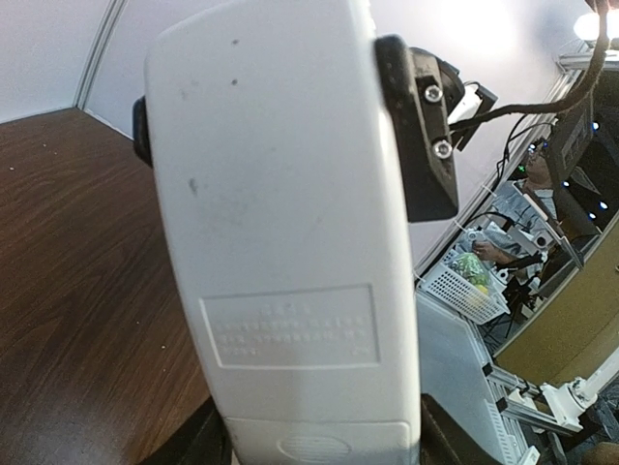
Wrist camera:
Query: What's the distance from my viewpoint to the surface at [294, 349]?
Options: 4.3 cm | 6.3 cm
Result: 6.3 cm
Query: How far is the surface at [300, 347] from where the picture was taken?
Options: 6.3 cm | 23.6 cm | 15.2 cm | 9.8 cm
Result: 6.3 cm
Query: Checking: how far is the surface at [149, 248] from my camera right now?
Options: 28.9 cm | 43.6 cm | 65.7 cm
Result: 43.6 cm
